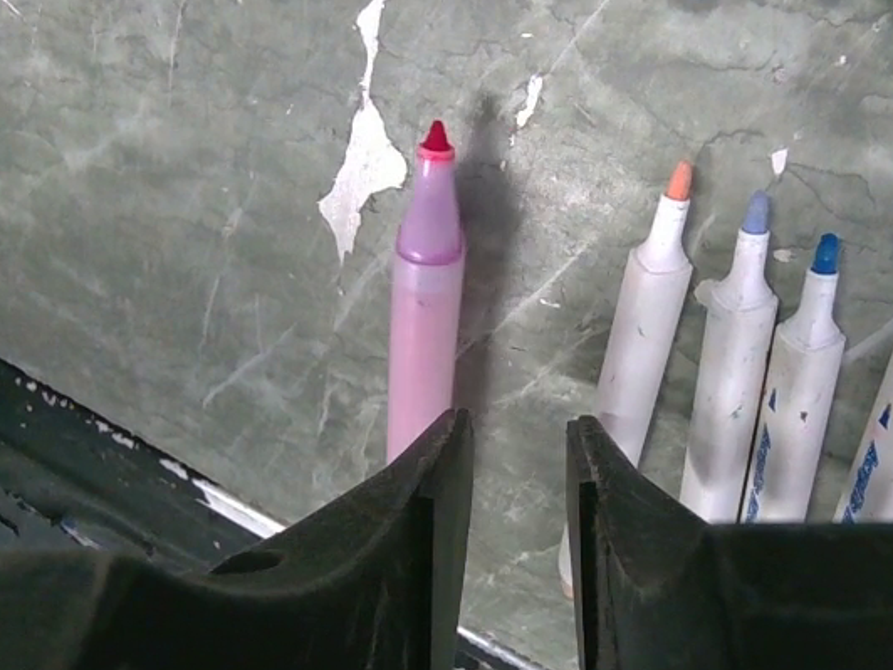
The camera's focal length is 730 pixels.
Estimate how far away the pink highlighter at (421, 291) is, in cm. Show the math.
Actual size ≈ 1.4 cm
Edges: (394, 289), (461, 294)
Apparent size = sqrt((461 - 394)^2 + (294 - 289)^2) = 67 px
Distance = focal length * actual size / apparent size = 730 * 1.4 / 67 = 15.3 cm
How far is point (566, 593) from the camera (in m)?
0.200
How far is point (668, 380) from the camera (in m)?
0.157
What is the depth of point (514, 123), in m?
0.145
